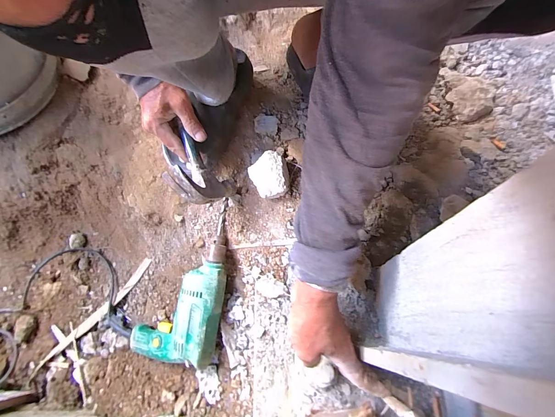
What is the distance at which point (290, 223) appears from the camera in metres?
0.47

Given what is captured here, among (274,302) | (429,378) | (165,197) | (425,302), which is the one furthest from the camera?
(165,197)

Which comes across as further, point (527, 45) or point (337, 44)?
point (527, 45)

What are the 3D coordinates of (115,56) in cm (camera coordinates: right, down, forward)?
(-12.0, -11.2, 21.0)

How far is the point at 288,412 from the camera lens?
1.331ft

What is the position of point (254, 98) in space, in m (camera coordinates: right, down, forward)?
(-0.047, -0.225, 0.581)

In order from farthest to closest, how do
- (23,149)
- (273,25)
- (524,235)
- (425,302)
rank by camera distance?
(273,25) > (23,149) > (425,302) > (524,235)

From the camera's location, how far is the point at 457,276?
214 millimetres

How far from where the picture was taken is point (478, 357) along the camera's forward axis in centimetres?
19.2

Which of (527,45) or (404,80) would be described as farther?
(527,45)

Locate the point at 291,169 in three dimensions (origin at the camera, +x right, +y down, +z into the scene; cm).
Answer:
(2.5, -7.1, 51.1)

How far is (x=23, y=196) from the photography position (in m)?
0.60

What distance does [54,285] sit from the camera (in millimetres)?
632

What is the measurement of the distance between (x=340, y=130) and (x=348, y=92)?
31mm

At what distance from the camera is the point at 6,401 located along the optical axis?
21.98 inches

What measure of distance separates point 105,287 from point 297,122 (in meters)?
0.54

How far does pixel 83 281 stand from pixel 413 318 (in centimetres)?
65.9

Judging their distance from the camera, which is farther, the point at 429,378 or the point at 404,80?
the point at 404,80

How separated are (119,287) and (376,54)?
63.2 cm

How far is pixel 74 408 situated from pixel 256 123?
659mm

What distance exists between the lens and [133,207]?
562 mm

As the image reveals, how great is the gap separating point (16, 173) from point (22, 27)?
608 millimetres

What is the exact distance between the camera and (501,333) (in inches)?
6.77
